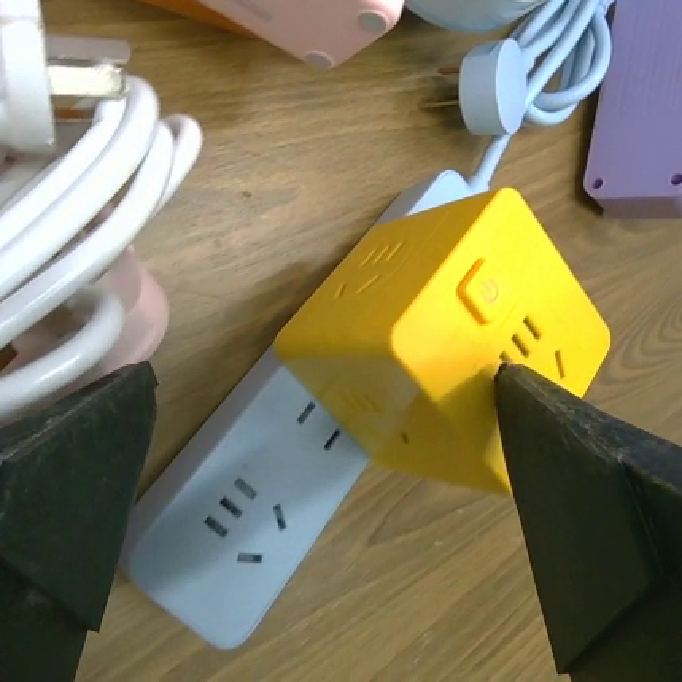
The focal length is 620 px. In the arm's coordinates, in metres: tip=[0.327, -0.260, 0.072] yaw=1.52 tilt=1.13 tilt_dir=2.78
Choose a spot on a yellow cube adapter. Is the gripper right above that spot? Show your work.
Yellow cube adapter: pixel (455, 291)
Spot straight below the gripper: (255, 382)
Error right in the picture ≈ 0.023 m
Error up in the picture ≈ 0.019 m
Picture right, in the arm's axes = (cos(yaw), sin(yaw)) = (cos(1.52), sin(1.52)) = (0.051, 0.999)
Picture up, in the arm's axes = (-sin(yaw), cos(yaw)) = (-0.999, 0.051)
Move = error right * picture right + error up * picture up = 0.023 * (0.051, 0.999) + 0.019 * (-0.999, 0.051) = (-0.018, 0.024) m
New position = tip + move = (0.327, -0.260) + (-0.018, 0.024) = (0.309, -0.236) m
Length of the move = sqrt((-0.018)^2 + 0.024^2) = 0.030 m
Lined up (within 0.02 m)? 0.030 >= 0.02, so no
